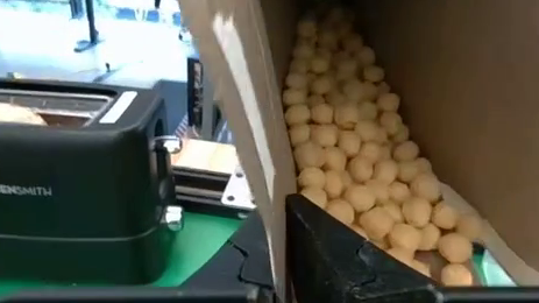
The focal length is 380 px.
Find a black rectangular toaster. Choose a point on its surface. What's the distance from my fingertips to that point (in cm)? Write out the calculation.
Where the fingertips would meet: at (284, 212), depth ≈ 11.0 cm
Black rectangular toaster: at (42, 201), depth ≈ 31.0 cm
Ahead = object depth - fingertip depth = 31.0 - 11.0 = 20.0 cm
Right of the fingertips ≈ -18.2 cm
Down from the fingertips ≈ 2.6 cm
Total distance = √(ahead² + right² + down²) = √(20.0² + (-18.2)² + 2.6²) = 27.2 cm
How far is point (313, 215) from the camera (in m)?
0.089
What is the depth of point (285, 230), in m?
0.089
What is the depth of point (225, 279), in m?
0.060
